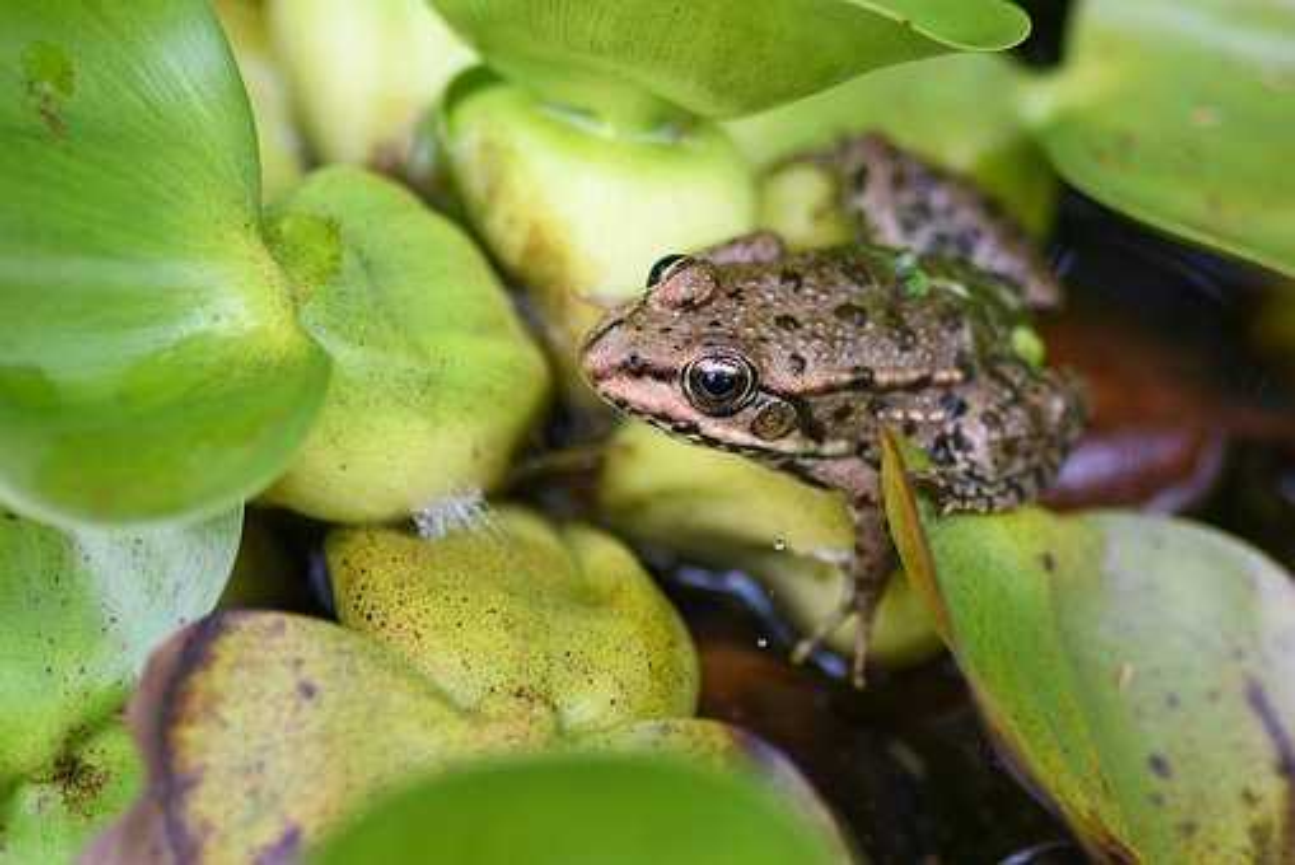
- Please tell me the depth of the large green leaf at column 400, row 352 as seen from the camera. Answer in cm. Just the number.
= 29.2
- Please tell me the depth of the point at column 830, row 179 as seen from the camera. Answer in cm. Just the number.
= 34.6
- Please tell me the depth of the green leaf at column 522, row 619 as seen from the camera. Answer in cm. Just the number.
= 28.5
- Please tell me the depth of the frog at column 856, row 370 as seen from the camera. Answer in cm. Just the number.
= 32.7
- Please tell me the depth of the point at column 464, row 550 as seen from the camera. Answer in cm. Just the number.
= 29.3
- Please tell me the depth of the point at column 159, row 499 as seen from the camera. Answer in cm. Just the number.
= 24.7
